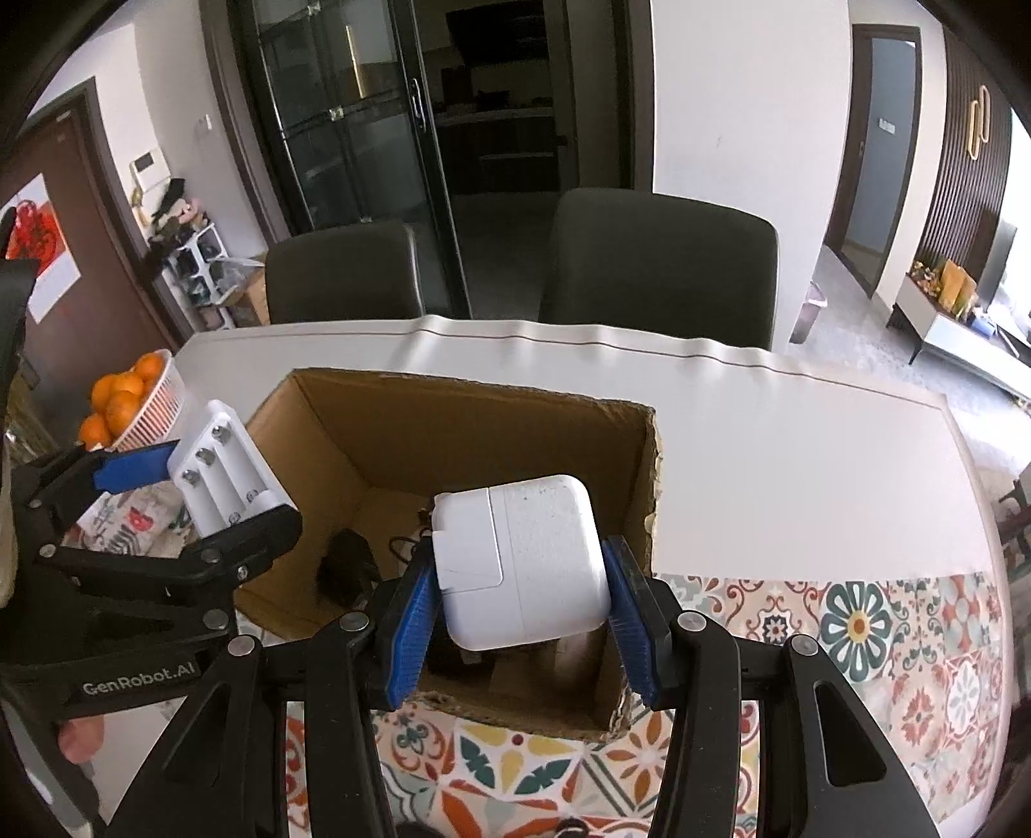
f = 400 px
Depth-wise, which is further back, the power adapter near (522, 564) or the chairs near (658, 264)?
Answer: chairs
